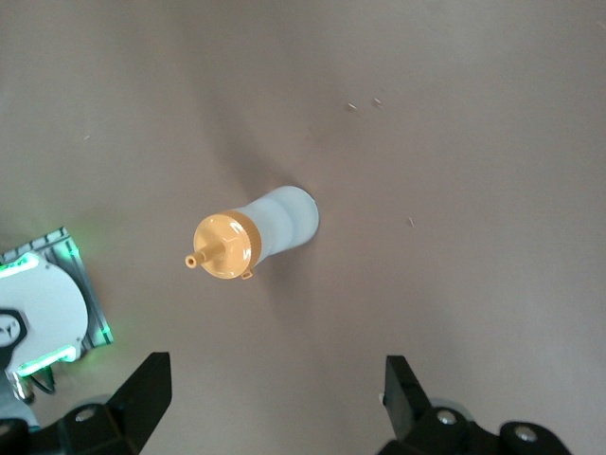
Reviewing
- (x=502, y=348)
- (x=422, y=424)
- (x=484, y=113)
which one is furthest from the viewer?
(x=502, y=348)

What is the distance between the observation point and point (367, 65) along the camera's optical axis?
14.78 inches

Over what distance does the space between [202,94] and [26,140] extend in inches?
12.61

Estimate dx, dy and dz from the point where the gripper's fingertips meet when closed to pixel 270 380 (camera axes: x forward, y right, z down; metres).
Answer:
(0.332, -0.037, 0.146)

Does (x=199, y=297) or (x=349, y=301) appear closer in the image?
(x=349, y=301)

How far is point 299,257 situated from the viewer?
1.459 feet

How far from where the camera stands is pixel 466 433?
99 millimetres

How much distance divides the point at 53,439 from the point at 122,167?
0.467 m

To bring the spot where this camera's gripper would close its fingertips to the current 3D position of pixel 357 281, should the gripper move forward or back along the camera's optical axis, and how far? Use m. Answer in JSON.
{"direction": "forward", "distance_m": 0.263}

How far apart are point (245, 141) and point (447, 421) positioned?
387mm

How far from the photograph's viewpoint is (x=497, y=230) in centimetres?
36.8

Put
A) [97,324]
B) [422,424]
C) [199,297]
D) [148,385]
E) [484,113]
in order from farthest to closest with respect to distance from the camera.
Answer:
[97,324] → [199,297] → [484,113] → [148,385] → [422,424]

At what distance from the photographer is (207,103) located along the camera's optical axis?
0.442 meters

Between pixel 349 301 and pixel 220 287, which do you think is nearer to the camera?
pixel 349 301

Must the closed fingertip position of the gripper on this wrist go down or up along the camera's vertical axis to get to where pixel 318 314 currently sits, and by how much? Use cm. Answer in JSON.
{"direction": "down", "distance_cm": 4.5}

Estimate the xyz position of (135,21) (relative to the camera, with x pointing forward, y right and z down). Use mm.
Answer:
(452, -211, -258)

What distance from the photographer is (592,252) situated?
34.5 cm

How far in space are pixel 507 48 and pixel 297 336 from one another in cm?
38.4

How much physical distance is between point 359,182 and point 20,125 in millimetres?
525

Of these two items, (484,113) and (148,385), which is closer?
(148,385)

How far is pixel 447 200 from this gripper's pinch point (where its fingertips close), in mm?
280

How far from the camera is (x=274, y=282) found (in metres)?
0.463

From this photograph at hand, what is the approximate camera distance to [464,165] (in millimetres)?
365

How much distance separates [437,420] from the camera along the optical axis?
0.103 metres

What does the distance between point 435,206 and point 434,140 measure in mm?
67

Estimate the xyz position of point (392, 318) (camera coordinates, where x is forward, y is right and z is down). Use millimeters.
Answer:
(422, 101, 103)

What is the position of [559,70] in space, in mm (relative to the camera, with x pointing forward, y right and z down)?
(324, 227, -142)
